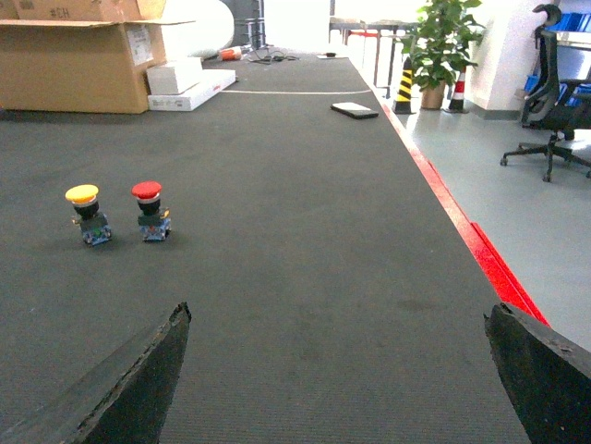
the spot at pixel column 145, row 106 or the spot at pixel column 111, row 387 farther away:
the spot at pixel column 145, row 106
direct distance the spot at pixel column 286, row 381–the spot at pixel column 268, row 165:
0.547 m
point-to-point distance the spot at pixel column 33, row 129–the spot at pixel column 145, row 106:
0.311 m
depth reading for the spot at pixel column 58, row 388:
0.329 m
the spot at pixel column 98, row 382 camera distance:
0.069 m
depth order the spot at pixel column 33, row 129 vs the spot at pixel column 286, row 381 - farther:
the spot at pixel column 33, row 129
